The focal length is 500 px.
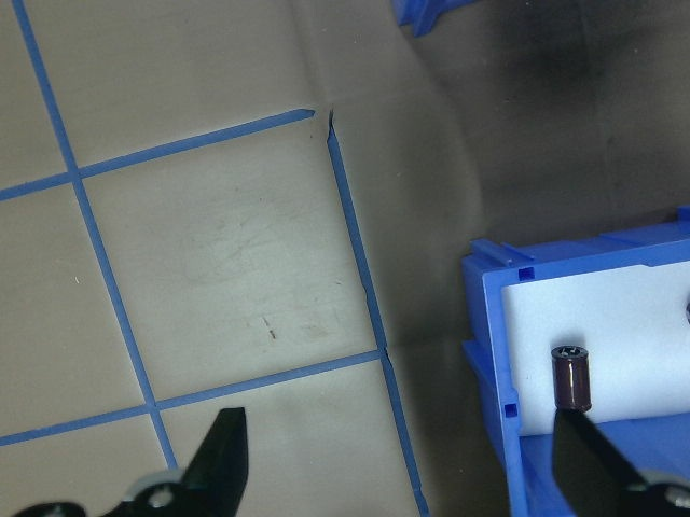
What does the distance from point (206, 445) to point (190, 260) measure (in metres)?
0.376

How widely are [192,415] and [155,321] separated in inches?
4.05

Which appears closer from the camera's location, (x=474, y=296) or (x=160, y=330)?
(x=474, y=296)

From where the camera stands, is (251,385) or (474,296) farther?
(251,385)

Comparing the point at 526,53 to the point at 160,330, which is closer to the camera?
the point at 526,53

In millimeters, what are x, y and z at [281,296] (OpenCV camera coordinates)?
(-65, 36, 479)

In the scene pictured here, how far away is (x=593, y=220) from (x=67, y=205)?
1.609ft

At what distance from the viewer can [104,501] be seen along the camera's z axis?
0.523 metres

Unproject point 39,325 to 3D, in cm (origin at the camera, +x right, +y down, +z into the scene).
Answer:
(-30.5, 6.6, 49.0)

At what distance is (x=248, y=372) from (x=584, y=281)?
32.6cm

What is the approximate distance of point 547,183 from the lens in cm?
45.5

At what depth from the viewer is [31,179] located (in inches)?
18.32

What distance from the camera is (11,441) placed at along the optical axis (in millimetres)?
513

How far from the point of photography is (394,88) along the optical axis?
0.444 m

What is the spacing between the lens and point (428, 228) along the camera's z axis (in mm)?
464

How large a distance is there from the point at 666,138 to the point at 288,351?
1.311ft

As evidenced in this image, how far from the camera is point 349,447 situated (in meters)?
0.505

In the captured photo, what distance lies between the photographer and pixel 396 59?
439 mm

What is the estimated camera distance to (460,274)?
18.57 inches

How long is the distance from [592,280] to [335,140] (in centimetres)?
26.1

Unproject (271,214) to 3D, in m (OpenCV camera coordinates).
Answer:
(-0.073, -0.041, 0.466)
